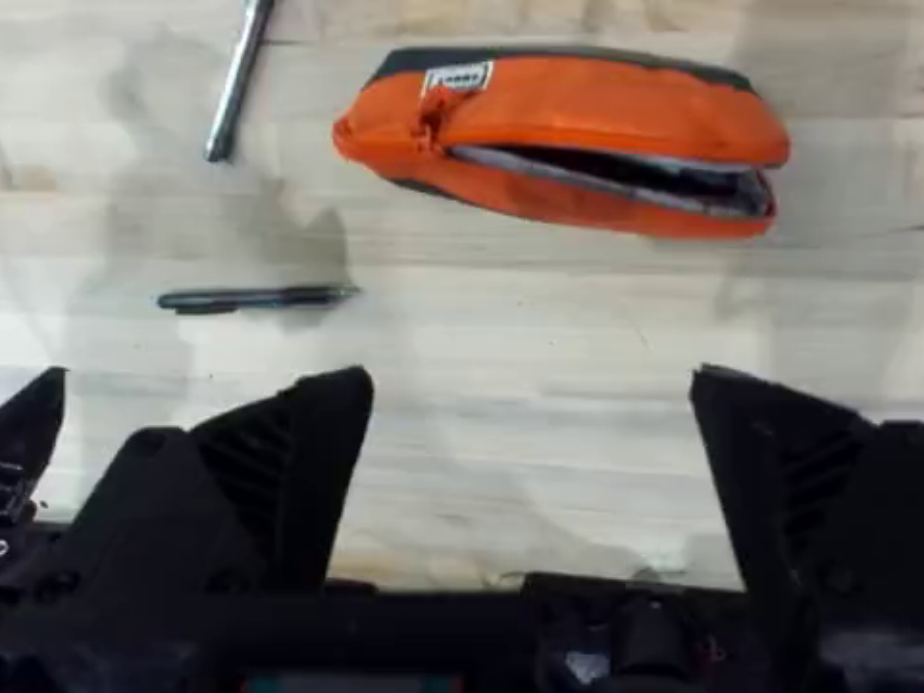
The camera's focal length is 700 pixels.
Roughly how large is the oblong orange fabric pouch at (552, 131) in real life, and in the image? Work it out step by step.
Physical size: about 21.6 cm
Endpoints: (352, 104), (781, 162)
Size in the image = sqrt((781 - 352)^2 + (162 - 104)^2) = 433 px
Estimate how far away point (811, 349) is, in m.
0.435
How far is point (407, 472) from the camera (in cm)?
52.6
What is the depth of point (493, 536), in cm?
53.6
